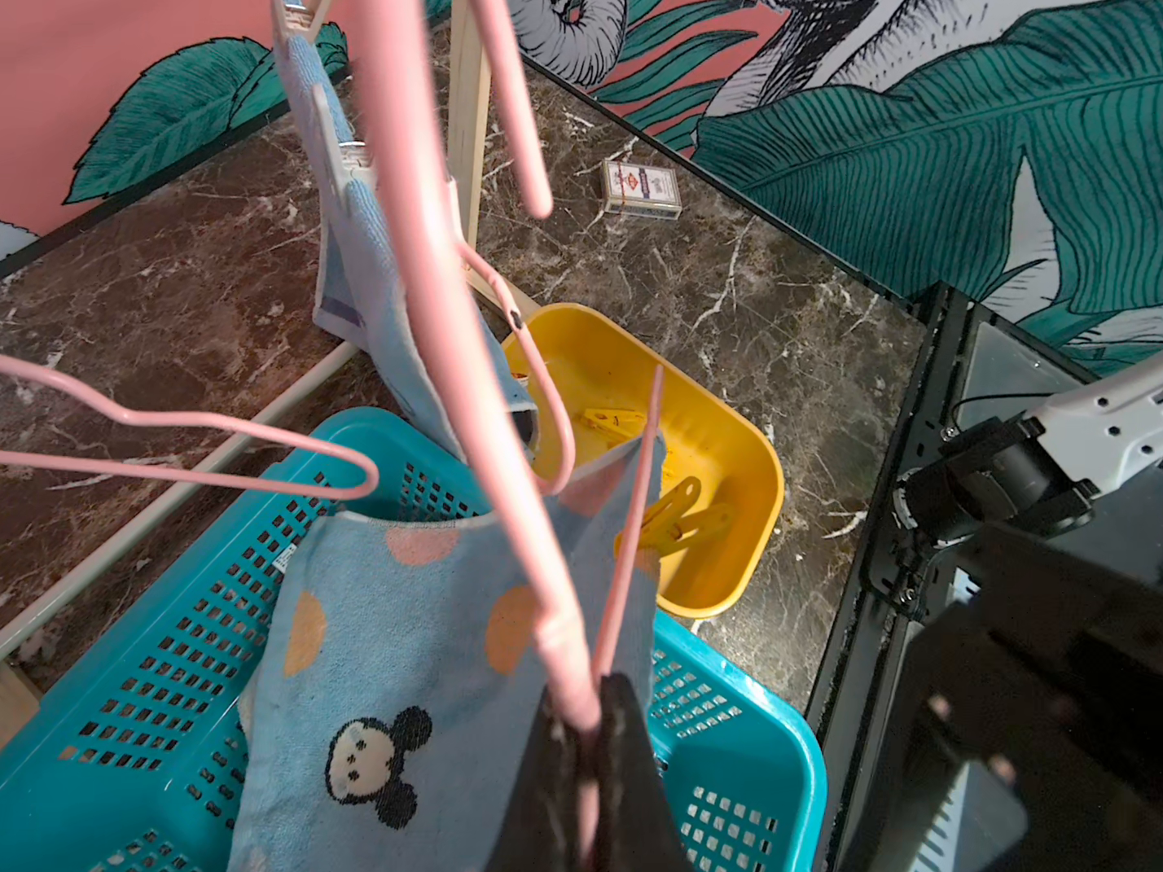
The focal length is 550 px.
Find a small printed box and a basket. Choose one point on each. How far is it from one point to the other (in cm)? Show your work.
Small printed box: at (641, 190), depth ~ 61.5 cm
Basket: at (98, 807), depth ~ 27.9 cm
Offset across the image ~ 52.0 cm
Depth offset = 61.5 - 27.9 = 33.6 cm
Distance = sqrt(offset across the image**2 + depth offset**2) = sqrt(52.0**2 + 33.6**2) = 61.9 cm
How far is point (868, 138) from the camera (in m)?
0.626
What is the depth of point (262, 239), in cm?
50.3
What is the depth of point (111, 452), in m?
0.396
